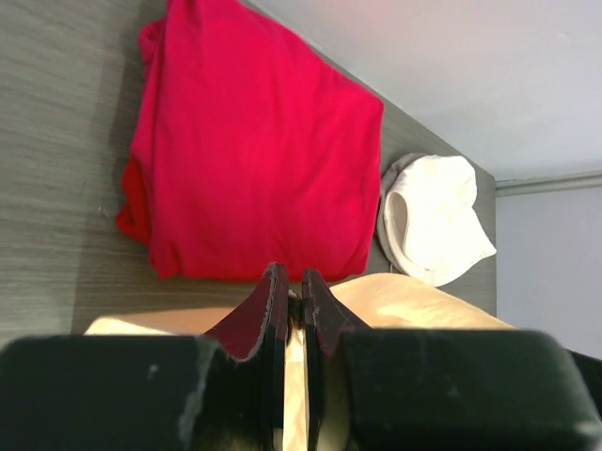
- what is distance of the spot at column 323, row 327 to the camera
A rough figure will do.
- Roughly 8 cm.
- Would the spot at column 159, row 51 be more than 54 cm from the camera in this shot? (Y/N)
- N.
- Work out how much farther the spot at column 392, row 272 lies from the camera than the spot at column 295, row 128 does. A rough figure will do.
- Roughly 17 cm.
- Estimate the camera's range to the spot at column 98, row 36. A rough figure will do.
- Roughly 25 cm.
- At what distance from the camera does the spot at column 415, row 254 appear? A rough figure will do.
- Roughly 52 cm.
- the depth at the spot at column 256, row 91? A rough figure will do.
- Roughly 29 cm.
